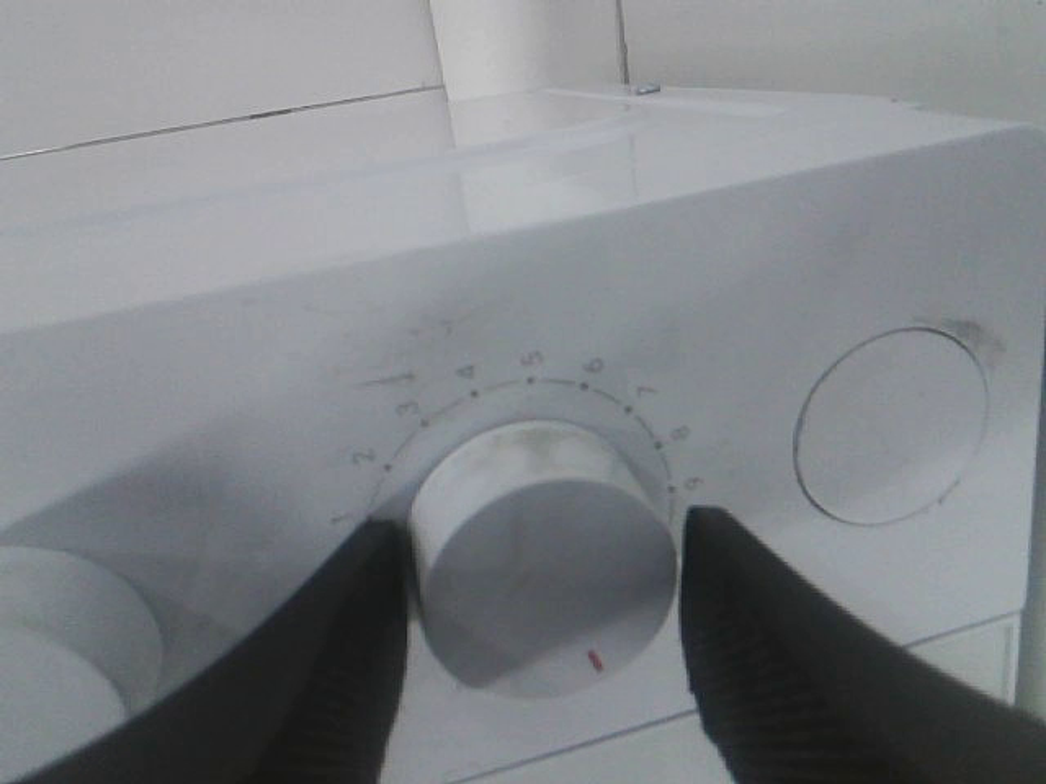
<question>Quick check: width of the round button at (891, 425)? [centimetres]</question>
<answer>3.5 centimetres</answer>
